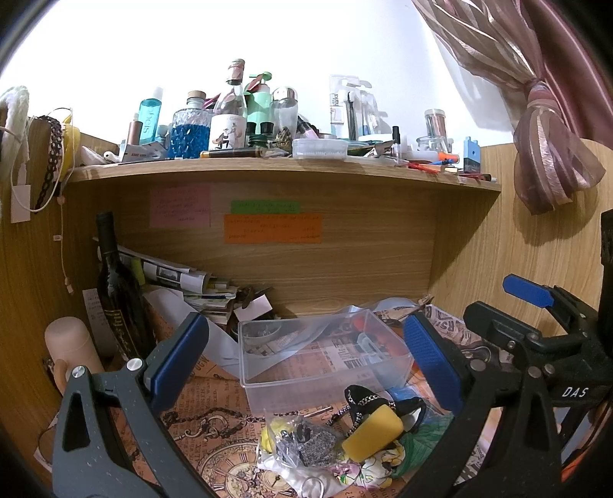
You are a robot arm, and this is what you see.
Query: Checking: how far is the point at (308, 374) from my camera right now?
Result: About 36.3 cm
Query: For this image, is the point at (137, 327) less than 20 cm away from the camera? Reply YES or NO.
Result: NO
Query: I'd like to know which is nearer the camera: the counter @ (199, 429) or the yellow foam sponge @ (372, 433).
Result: The yellow foam sponge
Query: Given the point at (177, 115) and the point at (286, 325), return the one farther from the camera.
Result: The point at (286, 325)
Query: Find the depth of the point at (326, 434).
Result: About 19.0 cm
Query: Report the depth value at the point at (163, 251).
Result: About 44.9 cm
